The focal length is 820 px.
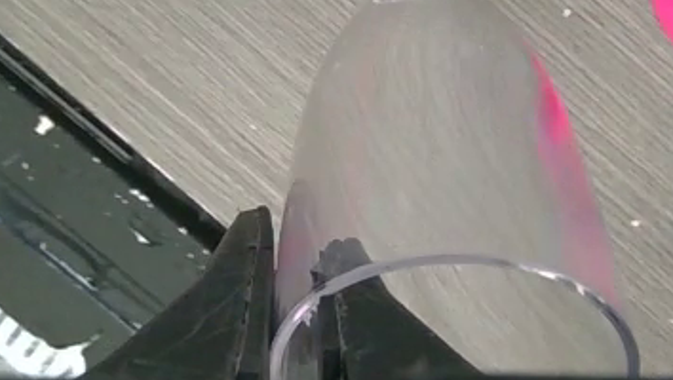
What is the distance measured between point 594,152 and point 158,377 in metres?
0.298

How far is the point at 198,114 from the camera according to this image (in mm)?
367

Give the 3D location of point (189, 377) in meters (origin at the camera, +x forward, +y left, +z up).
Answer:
(0.077, 0.014, -0.017)

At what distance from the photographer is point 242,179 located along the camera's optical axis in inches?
14.72

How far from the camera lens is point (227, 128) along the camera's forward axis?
0.367 meters

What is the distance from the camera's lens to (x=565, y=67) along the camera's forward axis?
0.333m

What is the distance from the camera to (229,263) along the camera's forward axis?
4.54 inches

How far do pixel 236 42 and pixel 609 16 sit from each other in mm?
154

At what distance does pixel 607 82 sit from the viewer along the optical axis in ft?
1.094

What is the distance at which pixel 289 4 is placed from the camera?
34.3 cm

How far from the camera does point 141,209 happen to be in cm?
38.7

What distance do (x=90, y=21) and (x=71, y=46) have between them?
15 millimetres

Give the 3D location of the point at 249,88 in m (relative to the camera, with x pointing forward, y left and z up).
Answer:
(0.358, 0.038, 0.045)

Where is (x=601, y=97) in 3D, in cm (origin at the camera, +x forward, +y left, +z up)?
(33.6, -10.8, 3.8)

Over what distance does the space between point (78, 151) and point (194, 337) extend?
0.313 metres

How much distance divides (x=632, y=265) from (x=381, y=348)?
30.0 cm

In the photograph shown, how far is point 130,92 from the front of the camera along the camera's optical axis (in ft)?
1.206

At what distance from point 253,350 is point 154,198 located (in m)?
0.311
